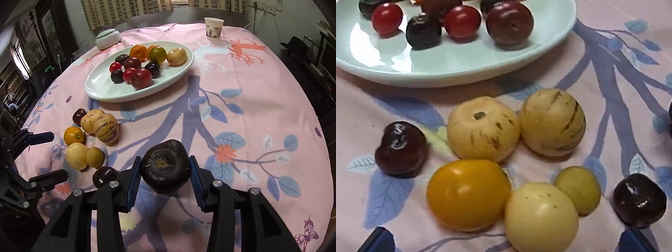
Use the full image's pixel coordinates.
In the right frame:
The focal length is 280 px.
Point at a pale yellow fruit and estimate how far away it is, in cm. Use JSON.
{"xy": [541, 220], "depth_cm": 12.4}
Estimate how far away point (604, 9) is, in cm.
30.2
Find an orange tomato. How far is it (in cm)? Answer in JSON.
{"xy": [468, 194], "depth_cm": 12.8}
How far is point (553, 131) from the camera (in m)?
0.154
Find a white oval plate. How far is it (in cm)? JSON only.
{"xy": [369, 51], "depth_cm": 22.4}
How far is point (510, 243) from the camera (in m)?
0.144
